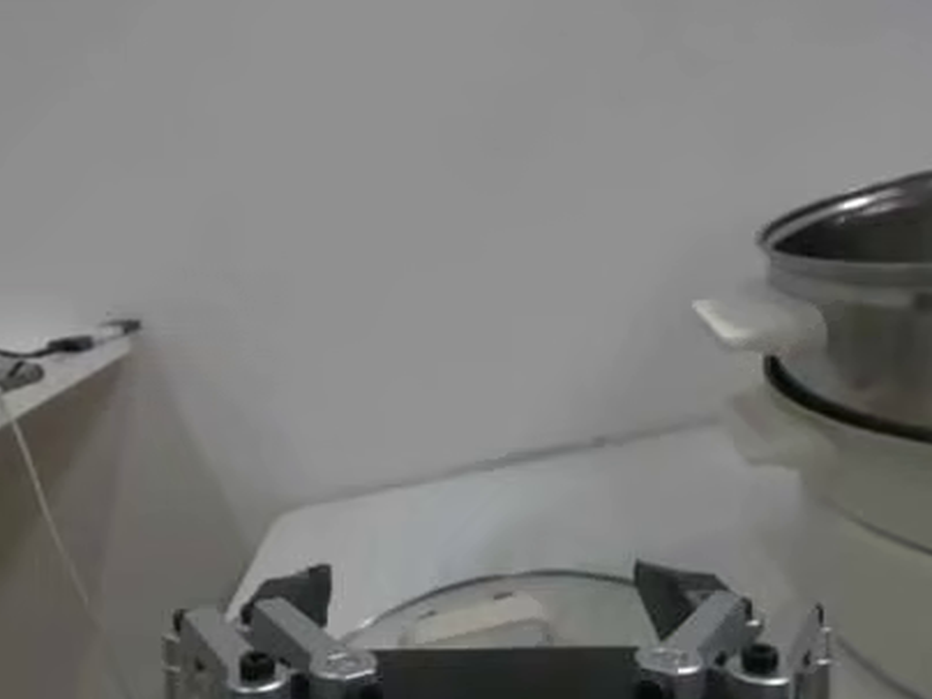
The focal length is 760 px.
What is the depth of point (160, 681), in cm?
86.0
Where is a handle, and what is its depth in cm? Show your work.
Pixel: (757, 319)
Opposite edges: (702, 318), (822, 318)
Apparent size = 822 − 702 = 120 px
Physical size ≈ 6.0 cm
Distance = focal length × physical size / apparent size = 760 × 6.0 / 120 = 38.0 cm
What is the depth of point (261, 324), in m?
0.734
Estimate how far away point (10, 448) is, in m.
0.785
